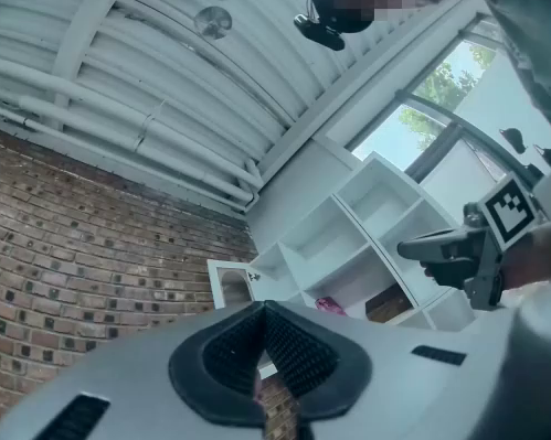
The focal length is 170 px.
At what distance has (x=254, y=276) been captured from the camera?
1.025 metres

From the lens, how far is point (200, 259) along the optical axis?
3.179 ft

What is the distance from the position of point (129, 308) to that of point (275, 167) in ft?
5.022

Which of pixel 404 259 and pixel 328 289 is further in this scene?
pixel 328 289

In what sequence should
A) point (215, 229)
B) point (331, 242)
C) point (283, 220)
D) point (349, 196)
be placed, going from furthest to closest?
point (283, 220) > point (215, 229) > point (331, 242) > point (349, 196)

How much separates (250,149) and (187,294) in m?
1.364

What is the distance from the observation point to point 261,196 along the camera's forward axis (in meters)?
1.730

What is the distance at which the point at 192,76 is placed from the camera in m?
0.898

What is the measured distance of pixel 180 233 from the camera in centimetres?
98.6

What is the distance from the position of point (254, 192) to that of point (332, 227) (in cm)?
80.0

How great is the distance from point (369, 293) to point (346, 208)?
1.540 feet

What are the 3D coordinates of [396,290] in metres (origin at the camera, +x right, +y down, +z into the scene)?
(0.549, 0.313, 0.626)

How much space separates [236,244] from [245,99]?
1.230 metres

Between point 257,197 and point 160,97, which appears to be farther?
point 257,197

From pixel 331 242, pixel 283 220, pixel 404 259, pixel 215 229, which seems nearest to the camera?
pixel 404 259

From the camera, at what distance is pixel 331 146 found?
1306mm

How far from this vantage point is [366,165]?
0.751 metres

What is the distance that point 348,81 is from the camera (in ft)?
4.045

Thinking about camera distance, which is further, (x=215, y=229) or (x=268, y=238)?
(x=268, y=238)

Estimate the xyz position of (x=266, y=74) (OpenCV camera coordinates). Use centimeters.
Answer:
(-5.5, -119.1, 110.6)

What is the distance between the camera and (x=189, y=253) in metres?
0.938

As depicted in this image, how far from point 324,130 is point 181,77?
125.4 centimetres

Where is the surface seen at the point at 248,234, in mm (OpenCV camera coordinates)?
(-260, 141, 1610)
